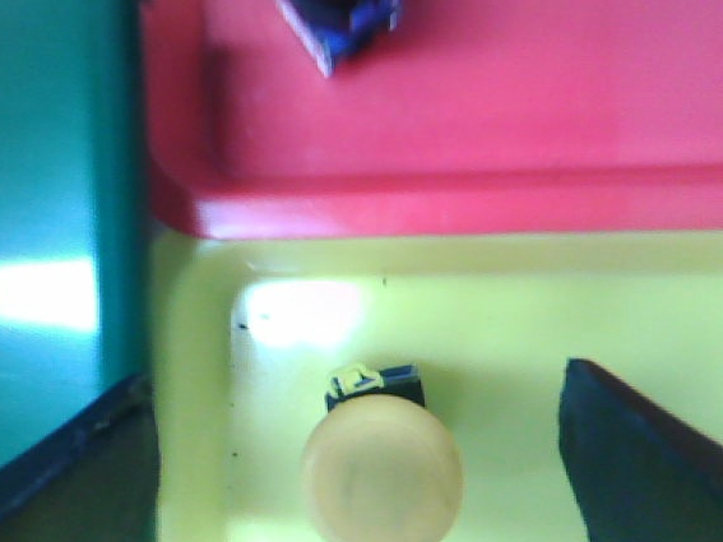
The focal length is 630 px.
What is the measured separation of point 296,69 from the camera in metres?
0.218

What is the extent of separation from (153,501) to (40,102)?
99mm

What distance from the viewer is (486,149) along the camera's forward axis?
215 mm

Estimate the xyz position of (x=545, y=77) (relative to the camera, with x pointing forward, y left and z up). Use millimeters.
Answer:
(215, -63, 66)

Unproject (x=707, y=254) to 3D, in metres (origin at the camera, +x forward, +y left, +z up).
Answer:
(0.199, -0.108, 0.005)

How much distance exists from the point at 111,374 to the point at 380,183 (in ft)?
0.328

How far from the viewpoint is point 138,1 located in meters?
0.159

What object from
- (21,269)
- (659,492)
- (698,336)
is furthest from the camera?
(698,336)

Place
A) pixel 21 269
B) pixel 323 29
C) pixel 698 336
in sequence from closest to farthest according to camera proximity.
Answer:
pixel 21 269
pixel 323 29
pixel 698 336

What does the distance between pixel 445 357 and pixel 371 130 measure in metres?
0.082

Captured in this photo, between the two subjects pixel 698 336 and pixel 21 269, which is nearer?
pixel 21 269

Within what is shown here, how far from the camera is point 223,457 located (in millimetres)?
216

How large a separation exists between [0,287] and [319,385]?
104 mm

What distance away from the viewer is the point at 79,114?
0.150 meters

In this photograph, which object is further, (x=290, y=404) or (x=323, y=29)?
(x=290, y=404)

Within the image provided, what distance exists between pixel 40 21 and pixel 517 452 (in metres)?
0.189

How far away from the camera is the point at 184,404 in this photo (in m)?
0.195

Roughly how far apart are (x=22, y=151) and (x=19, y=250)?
0.024 m

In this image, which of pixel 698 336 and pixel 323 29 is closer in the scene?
pixel 323 29

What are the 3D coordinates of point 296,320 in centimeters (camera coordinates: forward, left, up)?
(21.8, 2.3, -1.7)

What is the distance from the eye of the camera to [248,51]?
21.9 cm

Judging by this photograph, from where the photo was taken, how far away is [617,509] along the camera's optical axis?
9.6 cm

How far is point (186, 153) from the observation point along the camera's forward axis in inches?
8.00
